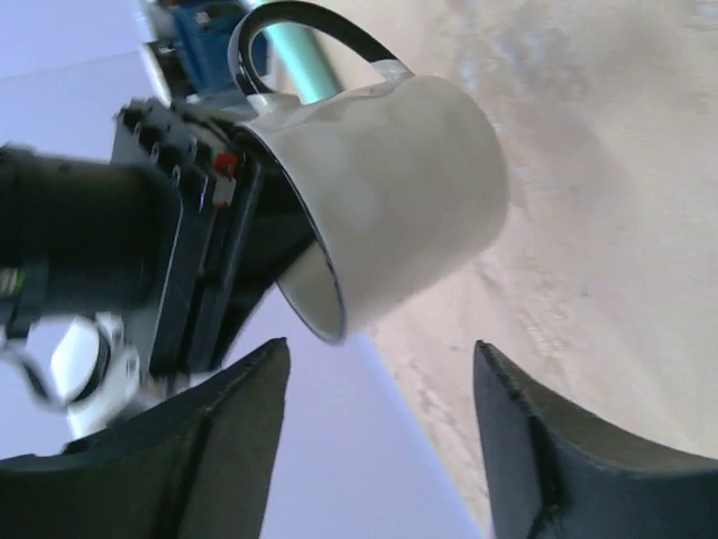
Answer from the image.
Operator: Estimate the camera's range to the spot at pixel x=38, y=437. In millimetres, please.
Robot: About 614 millimetres.
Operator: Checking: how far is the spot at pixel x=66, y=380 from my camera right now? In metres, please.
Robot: About 0.233 metres.
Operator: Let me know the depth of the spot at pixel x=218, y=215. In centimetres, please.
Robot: About 17.3 centimetres.
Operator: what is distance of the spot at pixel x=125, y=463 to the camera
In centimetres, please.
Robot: About 6.5 centimetres.
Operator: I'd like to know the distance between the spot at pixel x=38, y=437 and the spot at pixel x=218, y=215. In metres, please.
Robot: About 0.597 metres.
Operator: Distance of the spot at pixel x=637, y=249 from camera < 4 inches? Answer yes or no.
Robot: No.
